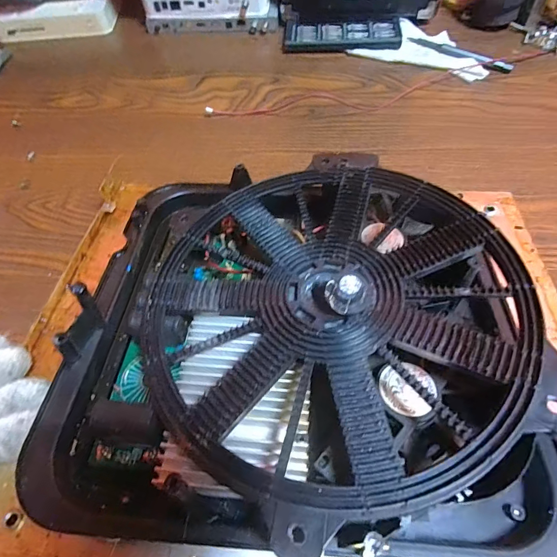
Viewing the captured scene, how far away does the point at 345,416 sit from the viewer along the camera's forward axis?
7.98 inches

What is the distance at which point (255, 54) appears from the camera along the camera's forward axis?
1.874 feet

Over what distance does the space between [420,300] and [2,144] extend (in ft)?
1.643

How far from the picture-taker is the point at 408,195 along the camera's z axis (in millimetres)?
282

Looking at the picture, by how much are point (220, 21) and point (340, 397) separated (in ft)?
1.798

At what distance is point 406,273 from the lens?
247mm

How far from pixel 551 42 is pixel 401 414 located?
0.545 metres

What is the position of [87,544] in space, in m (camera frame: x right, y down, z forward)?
(-0.103, 0.143, 0.213)

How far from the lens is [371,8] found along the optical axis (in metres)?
0.513

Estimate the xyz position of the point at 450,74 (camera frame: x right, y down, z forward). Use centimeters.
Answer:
(21.4, -25.4, 47.8)

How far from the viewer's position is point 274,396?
23.3 cm

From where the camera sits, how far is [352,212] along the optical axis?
0.924 feet

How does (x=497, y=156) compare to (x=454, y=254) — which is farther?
(x=497, y=156)

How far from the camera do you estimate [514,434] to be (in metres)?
0.190

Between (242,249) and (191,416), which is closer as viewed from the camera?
(191,416)

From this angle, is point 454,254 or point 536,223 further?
point 536,223

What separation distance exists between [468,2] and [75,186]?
56.9cm

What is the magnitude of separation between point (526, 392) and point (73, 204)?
1.398 ft

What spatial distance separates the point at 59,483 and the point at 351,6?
0.603 m

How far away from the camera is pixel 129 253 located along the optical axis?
32.0 centimetres

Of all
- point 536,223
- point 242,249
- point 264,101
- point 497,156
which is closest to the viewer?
point 242,249

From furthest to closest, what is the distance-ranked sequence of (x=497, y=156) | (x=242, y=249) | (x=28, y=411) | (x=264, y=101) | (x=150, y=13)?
(x=150, y=13), (x=264, y=101), (x=497, y=156), (x=242, y=249), (x=28, y=411)

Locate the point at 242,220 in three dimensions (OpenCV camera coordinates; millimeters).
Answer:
(-27, -44, 290)
